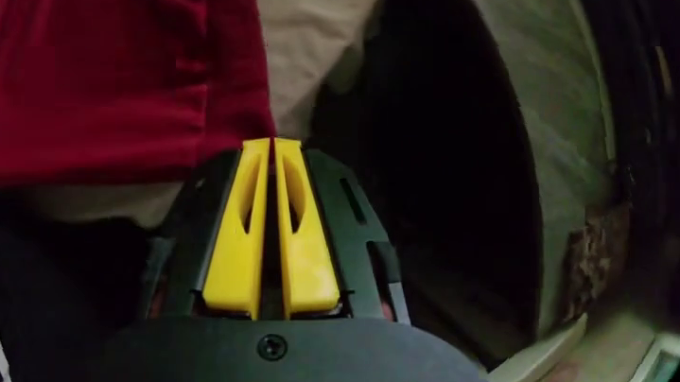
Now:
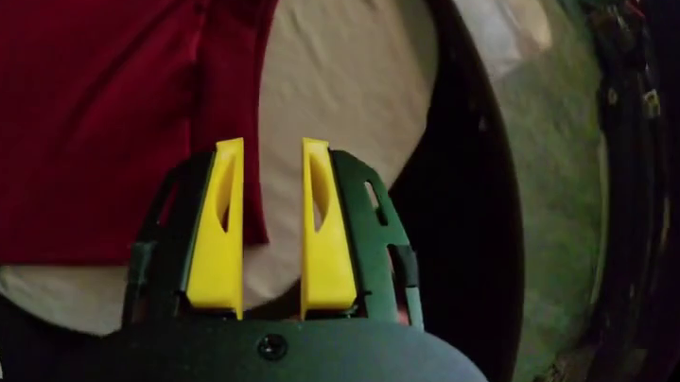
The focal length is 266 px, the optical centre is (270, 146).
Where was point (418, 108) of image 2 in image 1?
out of view
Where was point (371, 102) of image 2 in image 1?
out of view
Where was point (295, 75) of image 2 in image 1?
out of view
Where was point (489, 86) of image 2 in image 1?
out of view
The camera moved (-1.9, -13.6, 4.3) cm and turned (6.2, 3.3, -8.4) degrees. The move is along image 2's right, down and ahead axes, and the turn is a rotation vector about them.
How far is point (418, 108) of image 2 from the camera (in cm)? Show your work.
In image 1: out of view, so can't triangulate
Depth by eye ~ 27.5 cm
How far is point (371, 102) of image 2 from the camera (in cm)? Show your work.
In image 1: out of view, so can't triangulate
Depth by eye ~ 27.3 cm
